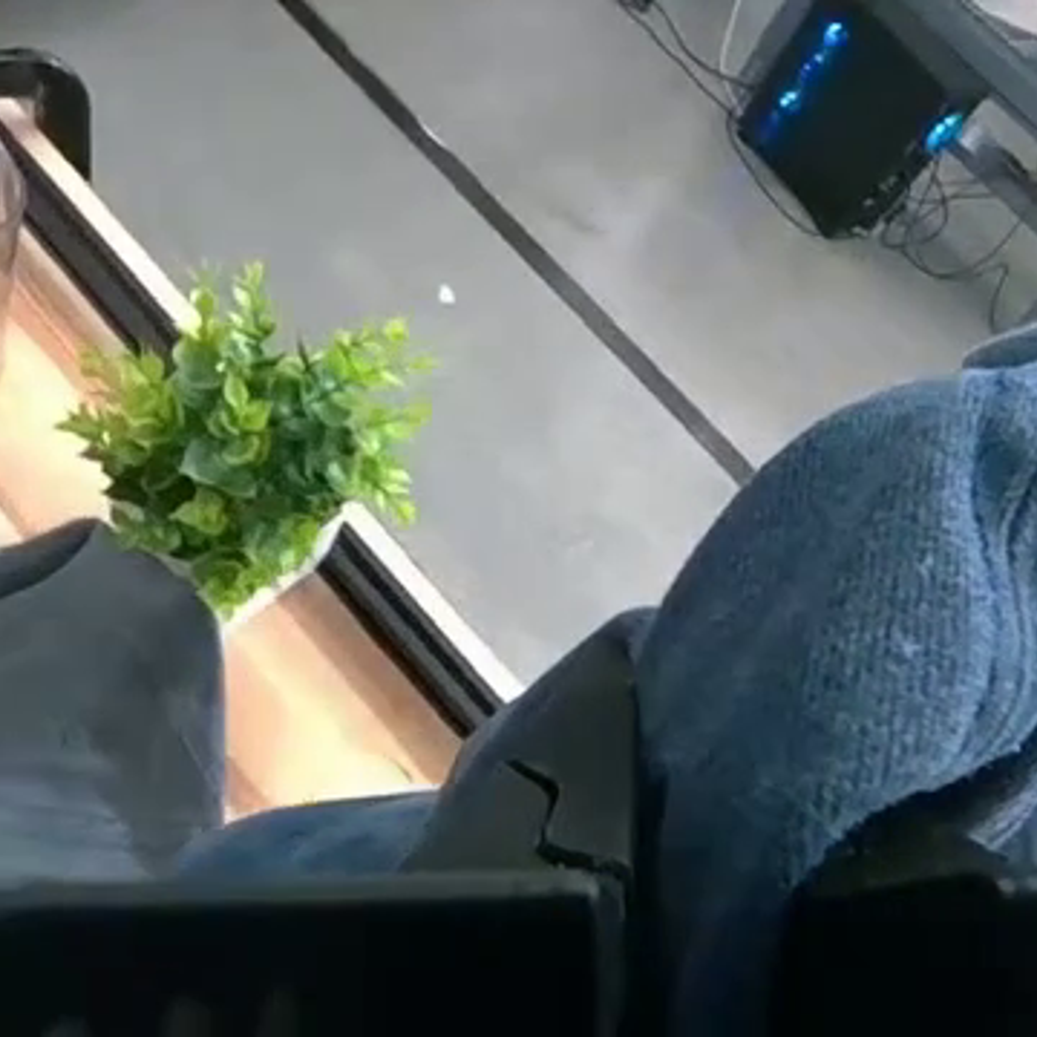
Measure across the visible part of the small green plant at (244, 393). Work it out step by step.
Actual span ≈ 9.3 cm
Opposite edges: (190, 295), (323, 534)
Span in the image = √((323 - 190)² + (534 - 295)²) = 274 px
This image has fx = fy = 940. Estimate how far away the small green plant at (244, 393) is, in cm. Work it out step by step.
Distance from the camera = focal length × actual span / span in the image = 940 × 9.3 / 274 = 31.9 cm
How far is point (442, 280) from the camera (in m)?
1.878
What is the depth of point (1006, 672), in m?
0.081
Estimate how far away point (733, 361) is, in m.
2.154
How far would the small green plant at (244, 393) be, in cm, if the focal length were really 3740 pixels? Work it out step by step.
Distance from the camera = focal length × actual span / span in the image = 3740 × 9.3 / 274 = 126.9 cm
